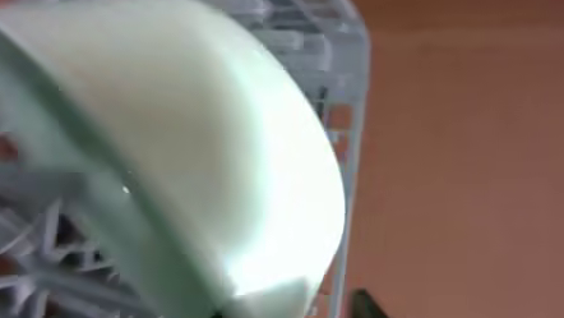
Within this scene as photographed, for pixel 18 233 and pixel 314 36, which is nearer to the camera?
pixel 18 233

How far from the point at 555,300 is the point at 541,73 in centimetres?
29.0

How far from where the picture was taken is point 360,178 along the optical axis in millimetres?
593

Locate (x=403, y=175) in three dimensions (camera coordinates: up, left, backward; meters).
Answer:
(-0.023, -0.171, -0.573)

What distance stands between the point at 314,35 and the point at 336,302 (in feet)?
0.895

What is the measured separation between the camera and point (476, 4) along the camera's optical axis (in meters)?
0.513

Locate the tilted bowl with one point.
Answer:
(162, 146)

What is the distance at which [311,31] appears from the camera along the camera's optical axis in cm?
40.1

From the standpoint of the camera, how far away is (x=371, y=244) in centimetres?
57.5

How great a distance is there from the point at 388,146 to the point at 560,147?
8.59 inches

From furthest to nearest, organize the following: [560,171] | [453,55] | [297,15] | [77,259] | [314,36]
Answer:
[453,55]
[560,171]
[314,36]
[297,15]
[77,259]

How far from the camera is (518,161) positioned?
0.527m

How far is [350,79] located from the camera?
1.441ft

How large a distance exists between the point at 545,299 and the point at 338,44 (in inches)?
15.78

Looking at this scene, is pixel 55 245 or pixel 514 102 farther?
pixel 514 102

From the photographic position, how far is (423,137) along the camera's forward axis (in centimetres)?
57.1

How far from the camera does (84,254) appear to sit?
0.233 meters

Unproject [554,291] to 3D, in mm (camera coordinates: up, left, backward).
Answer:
(-163, -335, -492)
